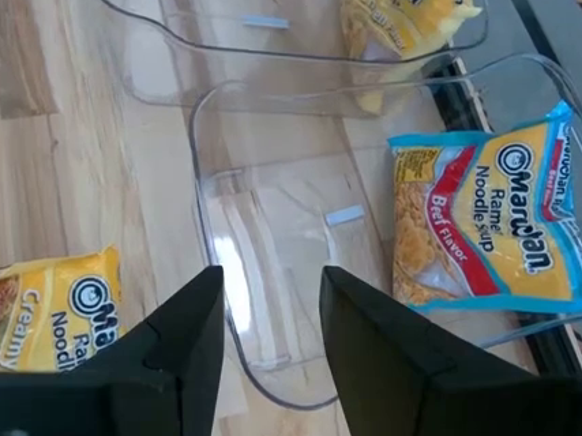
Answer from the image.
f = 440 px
For alignment with the blue beef packet seen at (500, 222), what lateral step should the arm take (cm)? No need to be exact. right by 16 centimeters
lateral delta fingertips to the creamy chicken packet seen at (25, 319)
I need it in cm. No need to be exact. left by 13 centimeters
For this image, determine the depth of the creamy chicken packet seen at (25, 319). I need it in cm. No need to be exact. 24 centimeters
The blue beef packet seen at (500, 222) — depth (cm)? No need to be exact. 28 centimeters
